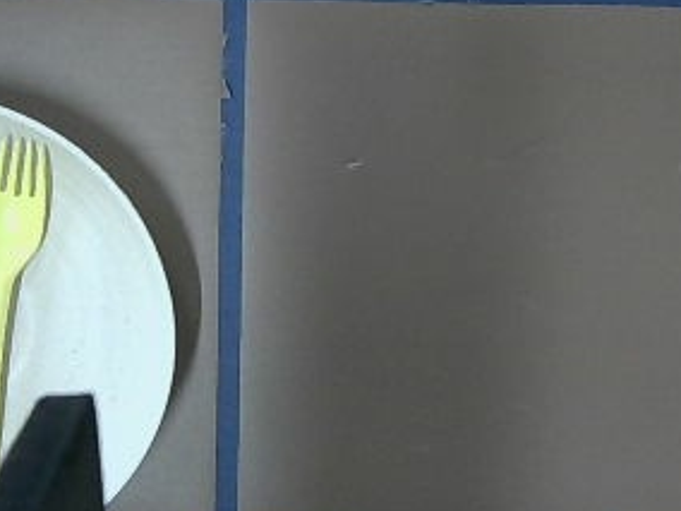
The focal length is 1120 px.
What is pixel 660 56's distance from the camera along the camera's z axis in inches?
18.21

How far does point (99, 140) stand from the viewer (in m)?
0.465

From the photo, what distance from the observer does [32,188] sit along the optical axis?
459mm

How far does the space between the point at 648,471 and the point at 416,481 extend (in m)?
0.102

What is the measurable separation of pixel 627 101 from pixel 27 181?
25.0cm

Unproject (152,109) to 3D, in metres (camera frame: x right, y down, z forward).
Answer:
(-0.078, -0.061, 0.463)

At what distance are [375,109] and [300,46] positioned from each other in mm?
40

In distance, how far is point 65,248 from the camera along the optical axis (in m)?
0.471

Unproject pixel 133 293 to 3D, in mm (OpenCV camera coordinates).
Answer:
(-86, 16, 472)

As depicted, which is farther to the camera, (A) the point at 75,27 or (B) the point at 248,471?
(B) the point at 248,471

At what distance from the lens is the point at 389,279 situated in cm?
48.0

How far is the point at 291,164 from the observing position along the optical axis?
0.468m

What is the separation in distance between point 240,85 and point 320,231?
0.229ft

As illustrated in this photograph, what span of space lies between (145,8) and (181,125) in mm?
50

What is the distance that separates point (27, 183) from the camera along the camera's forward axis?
45.8 cm

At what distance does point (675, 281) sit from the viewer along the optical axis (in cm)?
48.3

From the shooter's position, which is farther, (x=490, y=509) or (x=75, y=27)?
(x=490, y=509)

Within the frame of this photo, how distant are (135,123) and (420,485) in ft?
0.652

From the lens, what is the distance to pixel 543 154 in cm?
47.0

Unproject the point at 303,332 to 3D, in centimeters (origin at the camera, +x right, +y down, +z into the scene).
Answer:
(-1.6, 3.2, 48.4)

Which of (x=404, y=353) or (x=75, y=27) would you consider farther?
(x=404, y=353)
